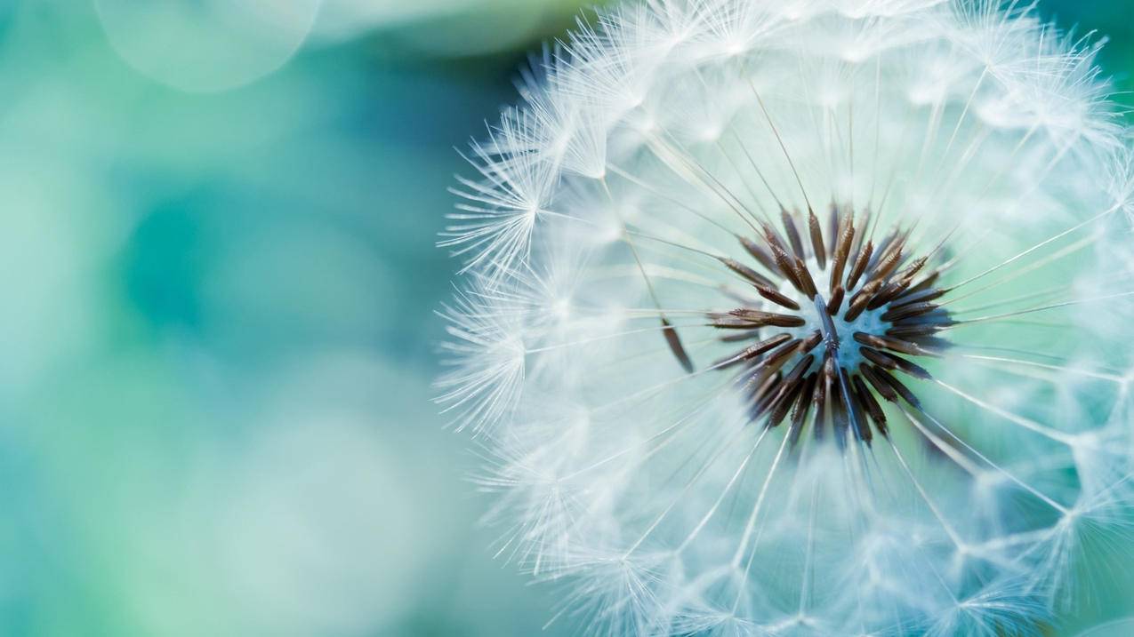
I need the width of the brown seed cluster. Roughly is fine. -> 13 millimeters
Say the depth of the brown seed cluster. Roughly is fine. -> 58 millimeters
